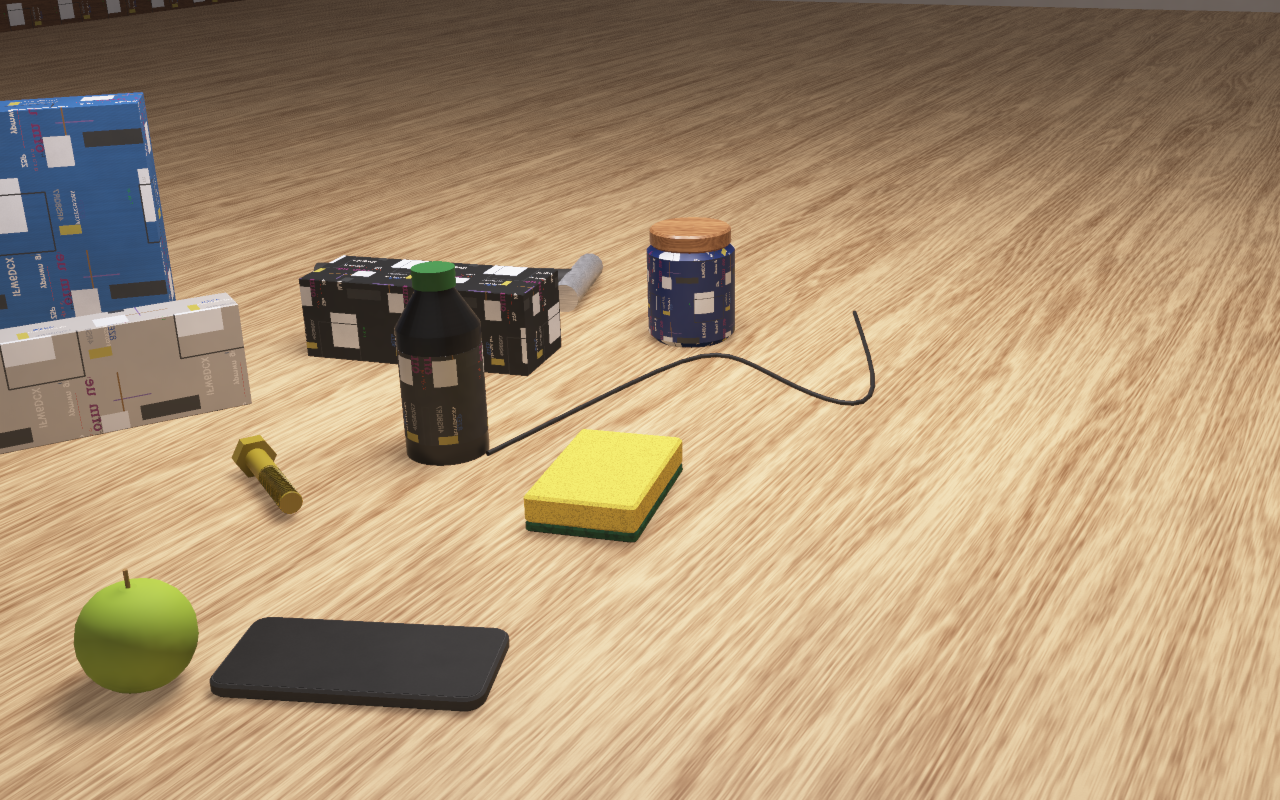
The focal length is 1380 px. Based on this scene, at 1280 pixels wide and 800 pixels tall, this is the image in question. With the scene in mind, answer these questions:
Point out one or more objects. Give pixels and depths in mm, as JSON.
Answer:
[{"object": "box", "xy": [381, 288], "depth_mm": 1141}, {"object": "phone", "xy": [363, 663], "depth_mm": 712}]

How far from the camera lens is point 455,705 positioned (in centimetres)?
68.1

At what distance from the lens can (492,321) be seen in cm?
111.9

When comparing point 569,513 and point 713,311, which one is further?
point 713,311

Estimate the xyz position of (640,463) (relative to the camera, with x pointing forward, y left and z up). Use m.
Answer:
(0.897, 0.000, -0.041)

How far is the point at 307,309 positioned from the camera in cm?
117.2

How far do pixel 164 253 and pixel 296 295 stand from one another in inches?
6.12

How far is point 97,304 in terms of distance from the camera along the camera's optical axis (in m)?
1.212

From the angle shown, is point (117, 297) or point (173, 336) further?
point (117, 297)

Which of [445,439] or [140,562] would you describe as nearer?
[140,562]

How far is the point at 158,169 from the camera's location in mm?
1966

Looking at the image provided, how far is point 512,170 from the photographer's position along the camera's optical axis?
1.890 m

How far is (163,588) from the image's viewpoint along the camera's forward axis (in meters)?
0.702

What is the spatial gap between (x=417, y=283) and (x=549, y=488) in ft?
0.584

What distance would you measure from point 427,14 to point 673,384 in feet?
10.168

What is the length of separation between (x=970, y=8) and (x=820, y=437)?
297.7 cm

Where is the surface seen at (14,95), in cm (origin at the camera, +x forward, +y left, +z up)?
(268.3, 121.7, 59.2)

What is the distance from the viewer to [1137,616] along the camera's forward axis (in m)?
0.749
